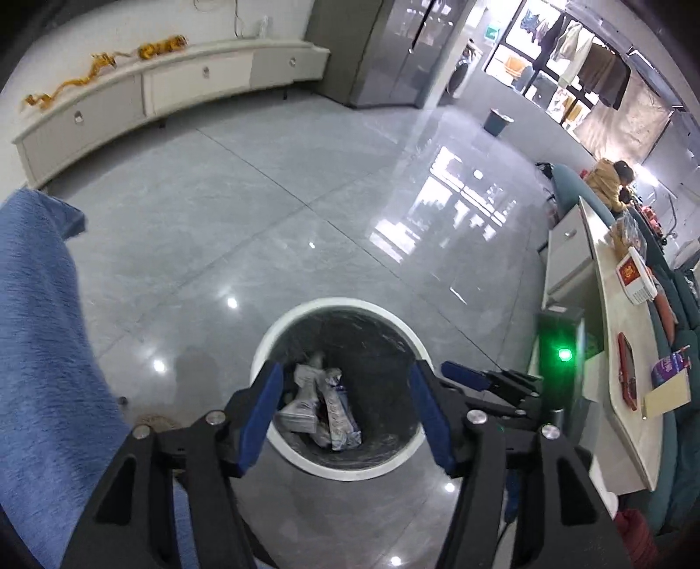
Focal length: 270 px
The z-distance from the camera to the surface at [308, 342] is 421 mm.
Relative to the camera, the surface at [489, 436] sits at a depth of 65 mm.
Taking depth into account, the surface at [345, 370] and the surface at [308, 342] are 103 mm apart.
